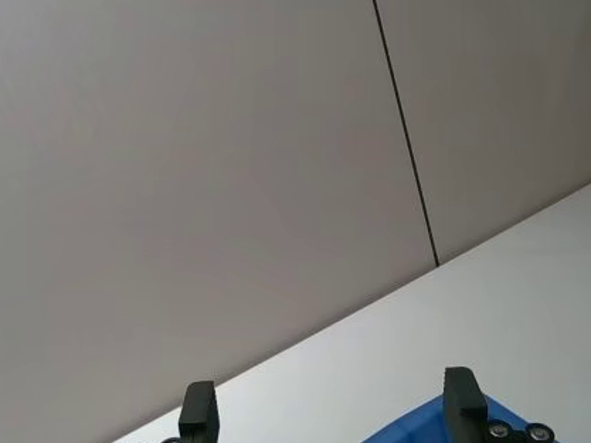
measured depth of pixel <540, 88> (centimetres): 68
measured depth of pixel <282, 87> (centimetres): 53
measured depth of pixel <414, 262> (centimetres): 64
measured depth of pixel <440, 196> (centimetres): 64
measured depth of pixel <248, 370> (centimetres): 57
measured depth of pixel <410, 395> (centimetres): 46
